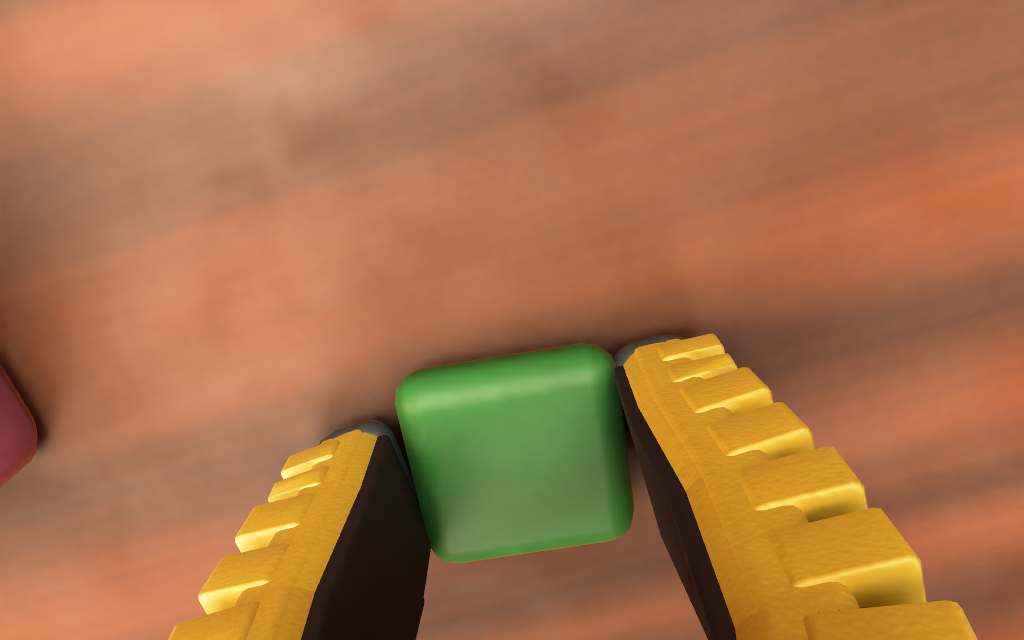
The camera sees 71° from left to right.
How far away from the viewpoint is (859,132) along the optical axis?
12.6 cm

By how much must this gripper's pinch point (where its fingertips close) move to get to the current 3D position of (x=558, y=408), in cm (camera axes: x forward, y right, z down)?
(-0.8, 0.7, -1.1)

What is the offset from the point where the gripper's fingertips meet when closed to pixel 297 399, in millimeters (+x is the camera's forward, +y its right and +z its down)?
(4, -43, -11)

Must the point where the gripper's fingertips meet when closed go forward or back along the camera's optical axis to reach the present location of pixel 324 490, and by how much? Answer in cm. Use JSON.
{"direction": "back", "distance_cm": 1.9}

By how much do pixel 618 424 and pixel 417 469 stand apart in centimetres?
3.8

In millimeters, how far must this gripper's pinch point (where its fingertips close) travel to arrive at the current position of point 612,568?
39

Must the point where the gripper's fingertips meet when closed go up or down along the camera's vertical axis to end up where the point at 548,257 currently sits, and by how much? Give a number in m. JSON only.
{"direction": "up", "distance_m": 0.038}

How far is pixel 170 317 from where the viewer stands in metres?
0.14

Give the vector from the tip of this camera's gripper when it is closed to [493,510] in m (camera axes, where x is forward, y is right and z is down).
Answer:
(-0.001, -0.005, 0.009)

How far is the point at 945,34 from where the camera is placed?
121 mm

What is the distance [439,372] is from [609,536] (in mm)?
46

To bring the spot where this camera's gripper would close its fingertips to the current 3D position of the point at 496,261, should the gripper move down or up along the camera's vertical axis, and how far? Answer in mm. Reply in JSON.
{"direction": "up", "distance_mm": 38}

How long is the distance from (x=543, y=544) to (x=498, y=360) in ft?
0.12

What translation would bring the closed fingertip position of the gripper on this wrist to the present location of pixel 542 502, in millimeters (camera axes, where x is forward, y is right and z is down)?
(-2, 4, 8)

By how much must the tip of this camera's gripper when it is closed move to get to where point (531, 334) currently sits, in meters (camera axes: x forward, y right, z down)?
(0.000, 0.002, -0.024)

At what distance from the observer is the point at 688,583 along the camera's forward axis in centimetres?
10.3

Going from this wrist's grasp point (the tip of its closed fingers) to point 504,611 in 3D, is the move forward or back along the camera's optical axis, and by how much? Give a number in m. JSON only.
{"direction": "forward", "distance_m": 0.023}

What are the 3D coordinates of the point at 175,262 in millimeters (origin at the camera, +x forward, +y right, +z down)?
(132, -62, -11)

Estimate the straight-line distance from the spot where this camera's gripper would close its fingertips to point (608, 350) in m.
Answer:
0.03

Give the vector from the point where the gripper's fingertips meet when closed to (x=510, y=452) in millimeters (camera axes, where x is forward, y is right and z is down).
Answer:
(-5, -2, -2)
